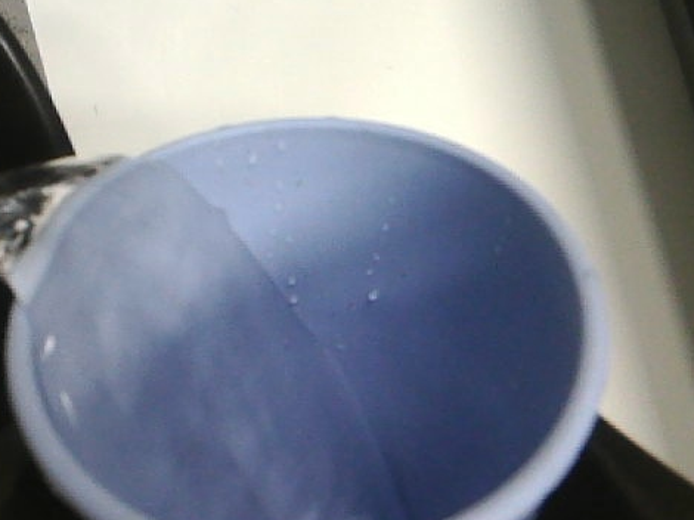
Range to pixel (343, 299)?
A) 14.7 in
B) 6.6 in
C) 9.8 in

B)

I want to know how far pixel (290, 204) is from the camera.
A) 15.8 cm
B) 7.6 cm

A)

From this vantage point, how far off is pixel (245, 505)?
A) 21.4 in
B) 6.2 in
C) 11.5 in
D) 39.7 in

B)

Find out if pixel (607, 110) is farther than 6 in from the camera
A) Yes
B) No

A)

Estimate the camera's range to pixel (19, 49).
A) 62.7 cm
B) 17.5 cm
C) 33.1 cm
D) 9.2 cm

B)

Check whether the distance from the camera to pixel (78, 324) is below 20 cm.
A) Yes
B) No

A)

